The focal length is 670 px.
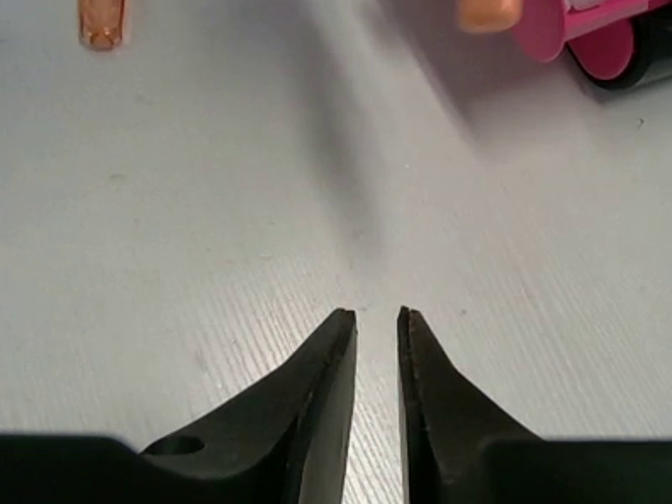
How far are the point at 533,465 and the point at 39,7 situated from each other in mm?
406

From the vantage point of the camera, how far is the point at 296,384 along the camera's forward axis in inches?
3.95

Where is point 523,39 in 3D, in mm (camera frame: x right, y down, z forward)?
(101, -114, 349)

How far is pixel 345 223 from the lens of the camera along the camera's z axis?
13.97 inches

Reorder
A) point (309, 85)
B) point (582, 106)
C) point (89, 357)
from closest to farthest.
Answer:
point (89, 357) < point (309, 85) < point (582, 106)

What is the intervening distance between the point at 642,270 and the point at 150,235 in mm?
277

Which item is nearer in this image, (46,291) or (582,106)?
(46,291)

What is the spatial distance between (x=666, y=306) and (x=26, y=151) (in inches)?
13.97

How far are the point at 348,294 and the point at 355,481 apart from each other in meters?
0.090

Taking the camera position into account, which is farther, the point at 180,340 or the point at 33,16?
the point at 33,16

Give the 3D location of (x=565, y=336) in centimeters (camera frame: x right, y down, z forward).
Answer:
(12.6, 4.6, 35.3)

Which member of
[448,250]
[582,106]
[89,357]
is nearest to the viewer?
[89,357]

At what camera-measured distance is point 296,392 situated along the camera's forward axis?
0.315 ft

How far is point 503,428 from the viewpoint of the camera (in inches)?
3.29

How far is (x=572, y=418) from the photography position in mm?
334

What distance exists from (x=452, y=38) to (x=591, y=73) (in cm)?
9.5

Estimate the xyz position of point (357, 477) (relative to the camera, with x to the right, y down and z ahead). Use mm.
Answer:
(10, 103, 303)

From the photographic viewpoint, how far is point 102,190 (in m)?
0.336

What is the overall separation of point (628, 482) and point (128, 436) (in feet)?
0.948

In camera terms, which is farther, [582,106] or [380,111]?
[582,106]

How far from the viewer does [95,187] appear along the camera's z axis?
0.336 metres

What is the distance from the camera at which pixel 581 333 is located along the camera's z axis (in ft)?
1.165

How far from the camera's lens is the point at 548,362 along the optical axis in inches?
13.56
